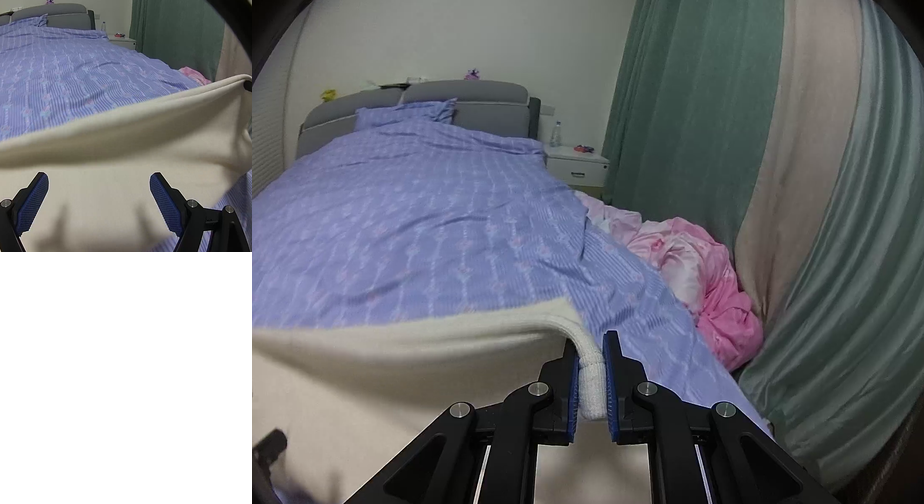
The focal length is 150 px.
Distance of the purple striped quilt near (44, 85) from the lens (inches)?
13.1
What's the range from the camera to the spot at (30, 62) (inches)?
17.4
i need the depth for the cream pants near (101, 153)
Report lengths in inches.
7.5
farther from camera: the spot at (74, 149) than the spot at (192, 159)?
No
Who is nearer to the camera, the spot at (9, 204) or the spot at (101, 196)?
spot at (9, 204)
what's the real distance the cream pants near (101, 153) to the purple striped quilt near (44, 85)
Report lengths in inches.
10.8
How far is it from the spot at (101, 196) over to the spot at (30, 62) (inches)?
22.0
